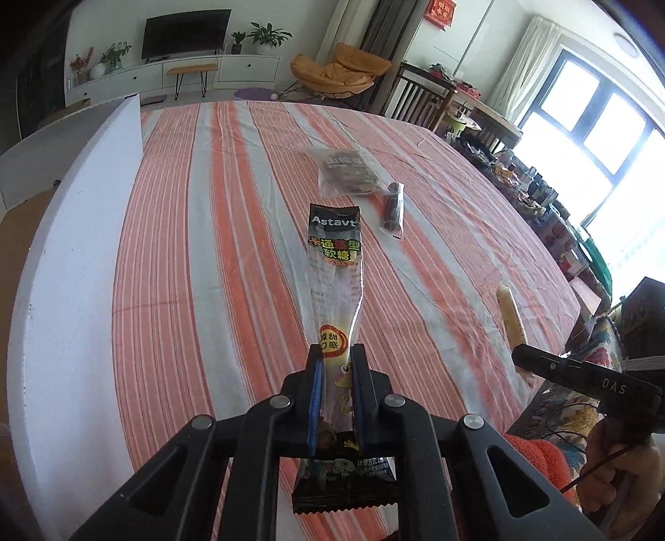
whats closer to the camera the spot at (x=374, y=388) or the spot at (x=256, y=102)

the spot at (x=374, y=388)

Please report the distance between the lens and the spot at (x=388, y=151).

about 44.3 cm

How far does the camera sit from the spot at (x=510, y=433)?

about 18.3 cm

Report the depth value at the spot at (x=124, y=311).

about 14.8 cm

